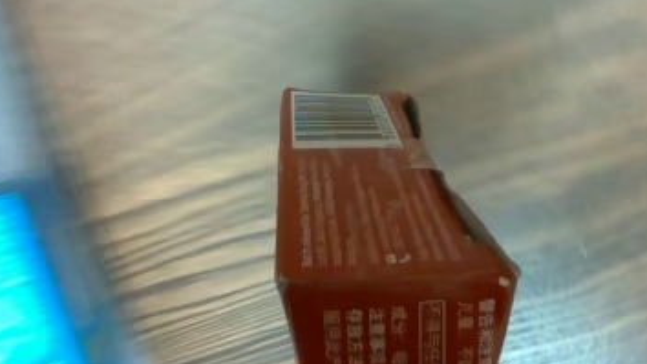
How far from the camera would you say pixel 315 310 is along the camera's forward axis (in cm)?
6.8

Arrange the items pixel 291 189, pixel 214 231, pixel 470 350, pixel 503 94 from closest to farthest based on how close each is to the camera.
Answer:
pixel 470 350 < pixel 291 189 < pixel 503 94 < pixel 214 231

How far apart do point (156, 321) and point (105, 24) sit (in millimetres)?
113

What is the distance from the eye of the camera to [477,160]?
0.665 feet

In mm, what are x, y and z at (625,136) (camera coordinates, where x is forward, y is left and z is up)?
(192, -103, 16)

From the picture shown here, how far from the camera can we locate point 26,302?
20.2cm

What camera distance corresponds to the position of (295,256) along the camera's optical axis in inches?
2.84

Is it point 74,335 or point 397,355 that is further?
point 74,335

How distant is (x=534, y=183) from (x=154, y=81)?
0.451 feet

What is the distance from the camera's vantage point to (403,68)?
0.198 metres

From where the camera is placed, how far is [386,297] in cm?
6.7

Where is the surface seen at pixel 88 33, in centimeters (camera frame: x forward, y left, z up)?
(21.2, 7.9, 5.1)

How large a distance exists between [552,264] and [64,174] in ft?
0.596

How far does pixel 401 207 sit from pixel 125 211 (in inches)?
6.66

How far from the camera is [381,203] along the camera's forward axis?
84 millimetres

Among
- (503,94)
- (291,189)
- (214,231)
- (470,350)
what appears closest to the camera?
(470,350)

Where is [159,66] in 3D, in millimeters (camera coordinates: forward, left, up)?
(211, 55, 40)

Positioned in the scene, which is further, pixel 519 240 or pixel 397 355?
pixel 519 240

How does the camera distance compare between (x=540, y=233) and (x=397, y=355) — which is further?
(x=540, y=233)

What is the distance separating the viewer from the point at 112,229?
23.2 centimetres

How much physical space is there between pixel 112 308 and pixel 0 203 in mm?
62

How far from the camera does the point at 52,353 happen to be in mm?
207

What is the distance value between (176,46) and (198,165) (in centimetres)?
4.2
